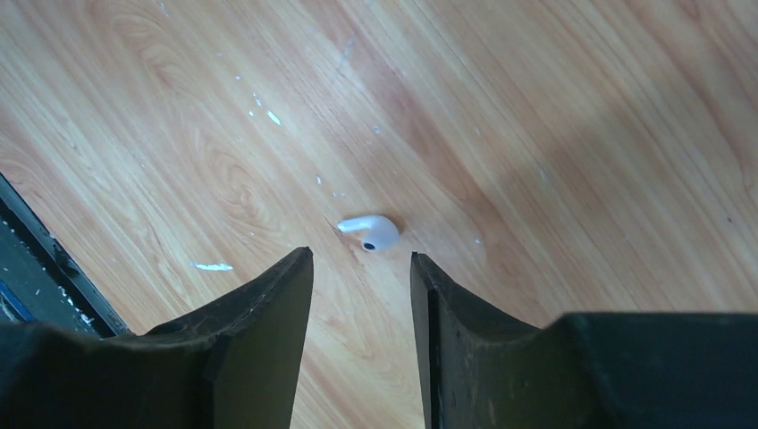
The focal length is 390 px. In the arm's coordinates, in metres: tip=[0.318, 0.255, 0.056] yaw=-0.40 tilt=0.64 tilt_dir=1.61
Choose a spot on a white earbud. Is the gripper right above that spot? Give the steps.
White earbud: at (371, 232)
Spot straight below the gripper: (389, 224)
Offset right in the picture ≈ -0.010 m
Offset up in the picture ≈ -0.005 m
Picture right, in the arm's axes = (cos(yaw), sin(yaw)) = (cos(-0.40), sin(-0.40)) = (0.921, -0.389)
Picture up, in the arm's axes = (-sin(yaw), cos(yaw)) = (0.389, 0.921)
Move = offset right * picture right + offset up * picture up = -0.010 * (0.921, -0.389) + (-0.005) * (0.389, 0.921) = (-0.011, -0.001) m
Target = tip + move = (0.318, 0.255) + (-0.011, -0.001) = (0.307, 0.254) m
Length of the move = sqrt((-0.011)^2 + (-0.001)^2) = 0.011 m
Lined up (within 0.02 m)? 0.011 < 0.02, so yes
